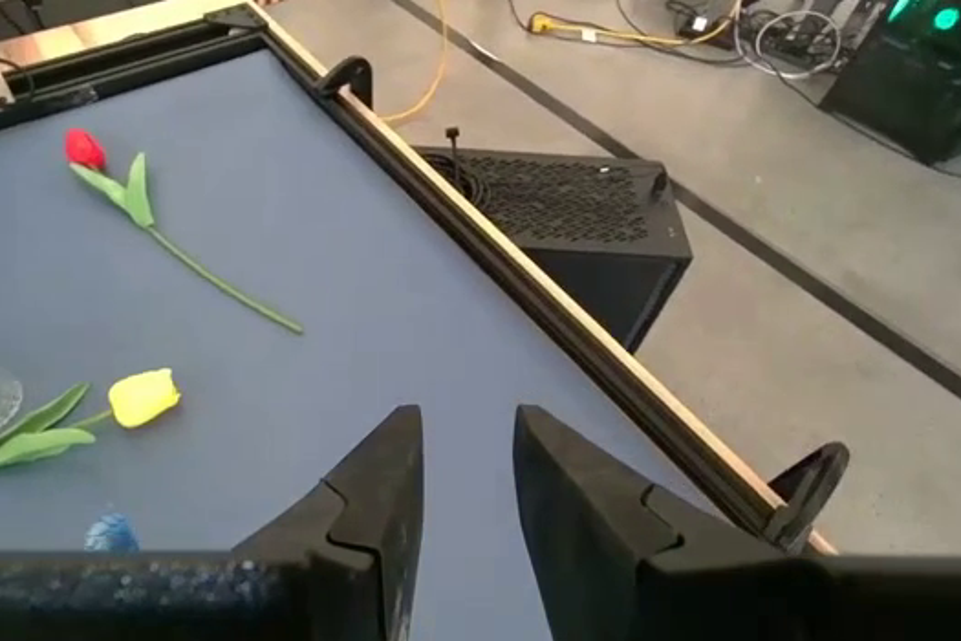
**Should the end effector go left or right so it's aligned with the broad leaf at pixel (30, 447)? Tell me briefly.**
Left!

**how far do I still have to push forward to be even with the broad leaf at pixel (30, 447)
In m, please. Tell me briefly.**
0.258 metres or so.

